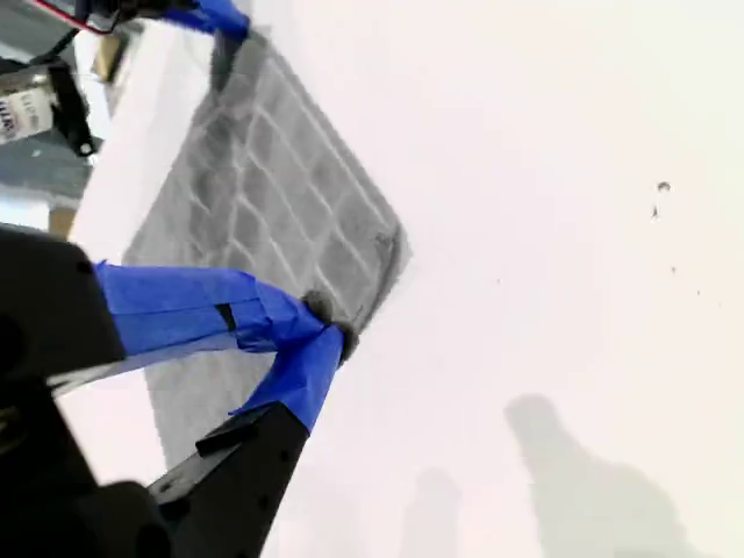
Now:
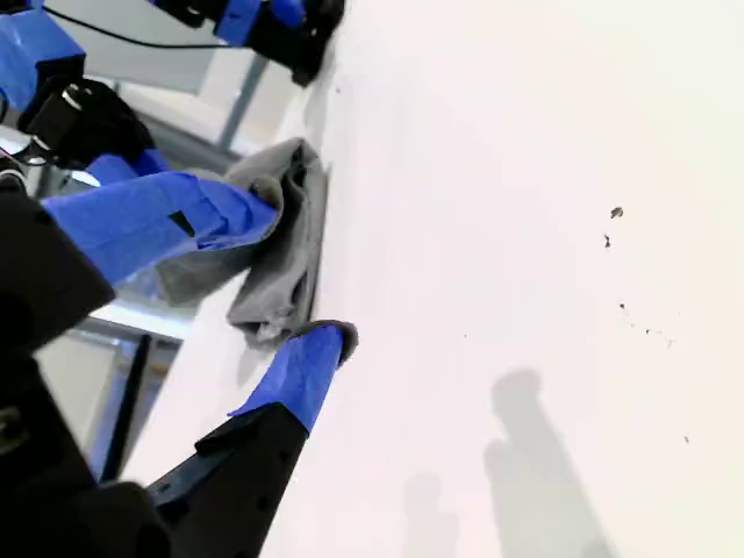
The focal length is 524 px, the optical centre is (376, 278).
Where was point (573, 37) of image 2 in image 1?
out of view
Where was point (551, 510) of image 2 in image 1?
[581, 409]
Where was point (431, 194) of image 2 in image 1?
[410, 91]
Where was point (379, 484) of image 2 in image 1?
[390, 381]
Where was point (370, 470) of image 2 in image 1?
[376, 369]
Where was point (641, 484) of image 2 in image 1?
[667, 392]
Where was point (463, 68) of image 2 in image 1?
out of view
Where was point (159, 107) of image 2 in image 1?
out of view
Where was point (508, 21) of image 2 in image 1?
out of view
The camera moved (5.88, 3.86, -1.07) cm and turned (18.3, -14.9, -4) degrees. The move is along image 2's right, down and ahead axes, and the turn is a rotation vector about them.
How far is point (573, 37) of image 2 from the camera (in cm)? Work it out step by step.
Match in image 1: out of view, so can't triangulate
Estimated depth ≈ 20.5 cm
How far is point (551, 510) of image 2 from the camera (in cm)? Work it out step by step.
Match in image 1: (581, 409)
Lens distortion: small
Without the rotation = (581, 409) rotated by (-18.3, 14.9, 4) degrees = (796, 680)
Shift in x = 796 - 551 = 245 px
Pixels from centre = 796 - 376 = 420 px
Depth = (focal length × move right - pixels from centre × move ahead) / shift = (524 × 5.88 - 420 × (-1.07)) / 245 = (3081.12 - (-449.4)) / 245 = 3530.52 / 245 = 14.4 cm
